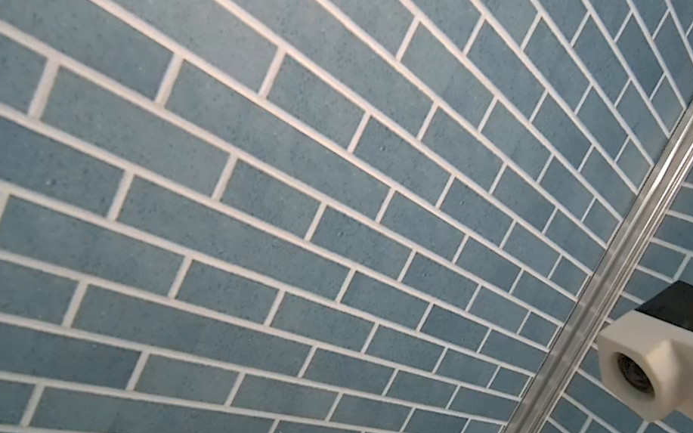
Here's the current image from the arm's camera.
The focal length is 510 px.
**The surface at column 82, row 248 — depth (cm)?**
The depth is 36.0 centimetres.

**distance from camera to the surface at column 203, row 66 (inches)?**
Its depth is about 14.5 inches.

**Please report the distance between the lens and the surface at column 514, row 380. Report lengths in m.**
It's roughly 0.714 metres from the lens.

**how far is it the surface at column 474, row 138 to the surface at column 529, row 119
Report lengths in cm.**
I get 7.9 centimetres.

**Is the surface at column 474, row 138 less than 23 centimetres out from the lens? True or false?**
false

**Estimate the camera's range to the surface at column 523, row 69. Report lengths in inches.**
I'd estimate 20.8 inches.

